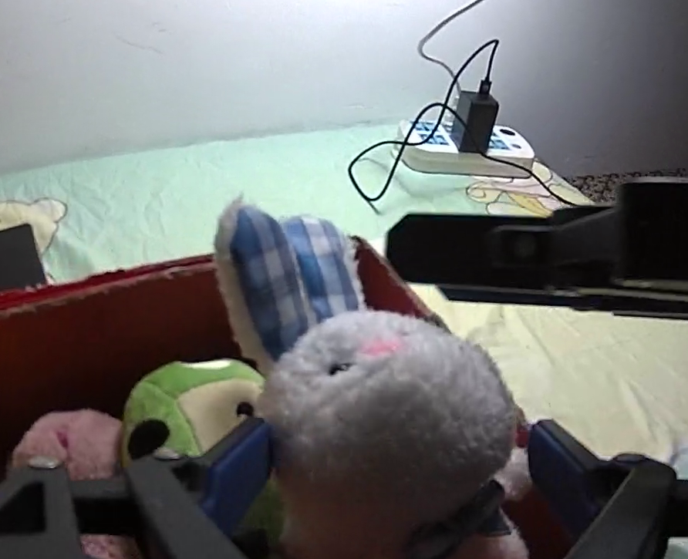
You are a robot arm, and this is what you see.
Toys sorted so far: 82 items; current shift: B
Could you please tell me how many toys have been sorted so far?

So far, 82 items have been sorted.

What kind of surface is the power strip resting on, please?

It is resting on a flat surface covered with a pale green and yellow printed cloth.

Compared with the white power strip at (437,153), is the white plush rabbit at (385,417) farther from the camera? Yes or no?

no

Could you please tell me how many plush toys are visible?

There are three plush toys visible.

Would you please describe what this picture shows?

A gripper is positioned around a whitish plush rabbit with blue checked ears in a red box with other soft toys, while a white power strip with a black adapter sits on a printed cloth near a pale wall.

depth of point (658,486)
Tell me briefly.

Point (658,486) appears at a camera distance of 3.2 inches.

